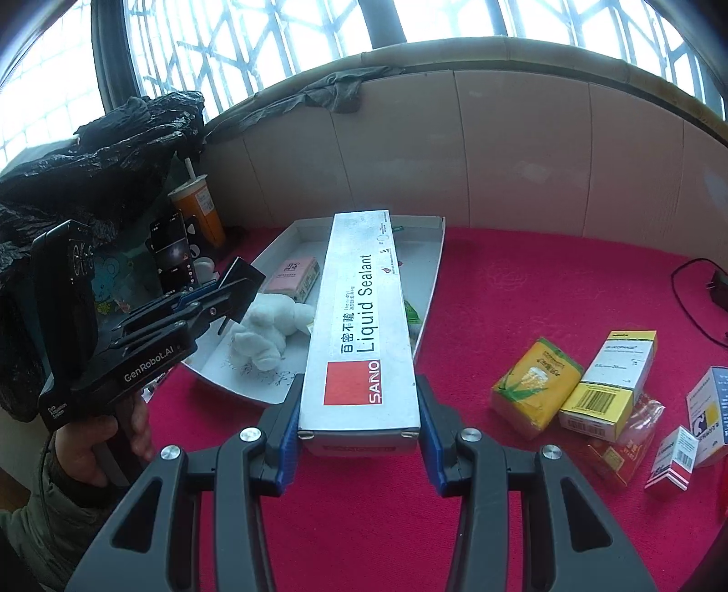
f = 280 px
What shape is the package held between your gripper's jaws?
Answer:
It is a long, narrow rectangular box.
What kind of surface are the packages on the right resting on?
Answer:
A flat surface with a red-pink covering
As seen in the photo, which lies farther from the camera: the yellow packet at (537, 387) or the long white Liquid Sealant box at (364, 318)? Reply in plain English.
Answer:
The yellow packet is deeper.
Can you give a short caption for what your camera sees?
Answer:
Gripper holding a long box above a tray
